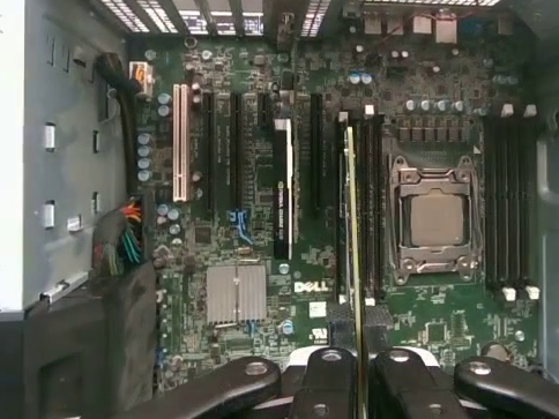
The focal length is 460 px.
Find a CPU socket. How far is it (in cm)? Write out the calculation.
Pixel: (433, 201)
Edges: (430, 169), (433, 273)
Span in pixels = sqrt((433 - 430)^2 + (273 - 169)^2) = 104 px
True span: about 8.3 cm
Depth = focal length * true span / span in pixels = 460 * 8.3 / 104 = 36.7 cm
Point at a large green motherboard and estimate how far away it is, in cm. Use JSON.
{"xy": [427, 92], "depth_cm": 37.4}
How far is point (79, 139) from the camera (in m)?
0.26
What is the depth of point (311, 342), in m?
0.35
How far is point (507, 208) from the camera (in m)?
0.38
